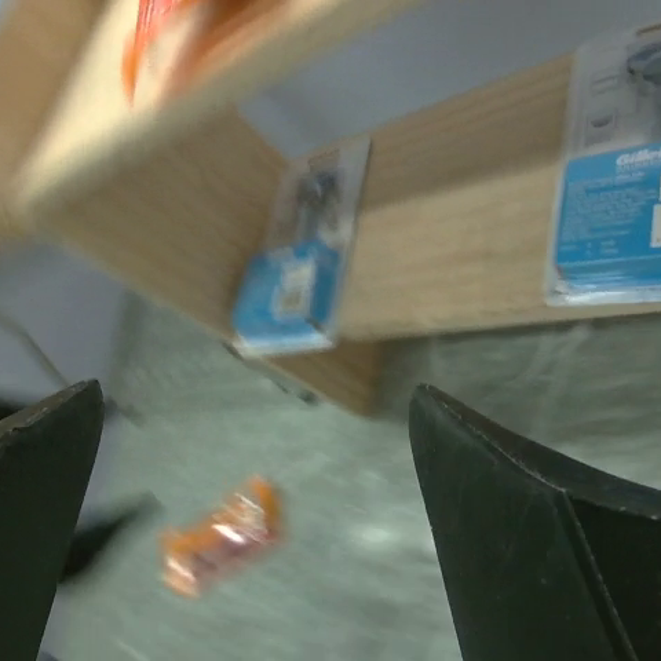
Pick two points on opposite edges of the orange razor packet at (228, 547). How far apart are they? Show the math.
Real size ≈ 7.1 cm
Opposite edges: (208, 516), (240, 566)
Apparent size = sqrt((240 - 208)^2 + (566 - 516)^2) = 59 px
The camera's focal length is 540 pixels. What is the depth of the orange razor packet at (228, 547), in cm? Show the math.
Depth = focal length * real size / apparent size = 540 * 7.1 / 59 = 65.0 cm
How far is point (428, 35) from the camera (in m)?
0.594
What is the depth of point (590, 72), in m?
0.346
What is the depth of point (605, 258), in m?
0.269
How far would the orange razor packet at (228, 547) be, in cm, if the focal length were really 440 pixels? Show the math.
Depth = focal length * real size / apparent size = 440 * 7.1 / 59 = 52.9 cm
